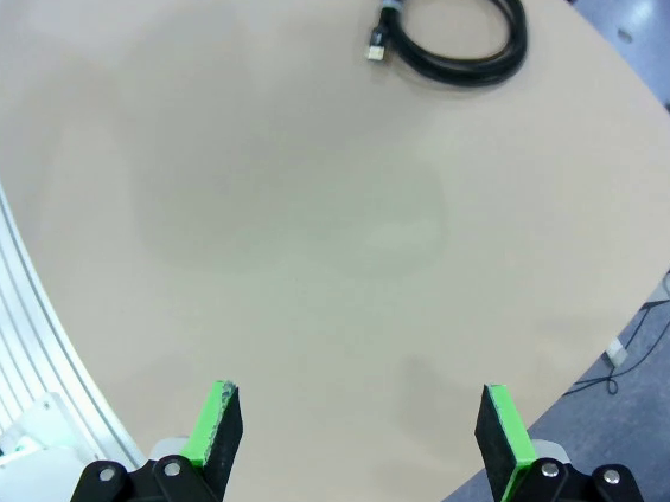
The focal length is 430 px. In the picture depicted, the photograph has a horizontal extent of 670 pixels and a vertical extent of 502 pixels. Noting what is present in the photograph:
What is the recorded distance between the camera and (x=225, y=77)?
351 mm

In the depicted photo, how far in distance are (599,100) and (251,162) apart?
13.12 inches

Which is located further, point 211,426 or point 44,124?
point 44,124

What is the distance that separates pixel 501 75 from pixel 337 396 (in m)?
0.303

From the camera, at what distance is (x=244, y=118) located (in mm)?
343

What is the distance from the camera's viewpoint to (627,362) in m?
1.154

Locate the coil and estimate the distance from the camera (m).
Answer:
(452,29), 0.359 m

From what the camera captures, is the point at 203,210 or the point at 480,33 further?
the point at 480,33

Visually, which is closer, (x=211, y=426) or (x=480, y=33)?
(x=211, y=426)

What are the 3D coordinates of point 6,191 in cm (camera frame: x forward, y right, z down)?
(33.8, -33.0, -6.4)

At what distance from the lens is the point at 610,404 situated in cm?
113.5

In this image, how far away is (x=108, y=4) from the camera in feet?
1.235

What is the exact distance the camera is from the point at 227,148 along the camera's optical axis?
1.109 feet

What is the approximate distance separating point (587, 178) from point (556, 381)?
0.180 metres

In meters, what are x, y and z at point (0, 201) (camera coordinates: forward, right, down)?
(0.492, -0.494, -0.079)

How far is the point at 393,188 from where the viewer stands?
330 mm

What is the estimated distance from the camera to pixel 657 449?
1099 mm

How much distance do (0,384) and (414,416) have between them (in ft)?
1.810
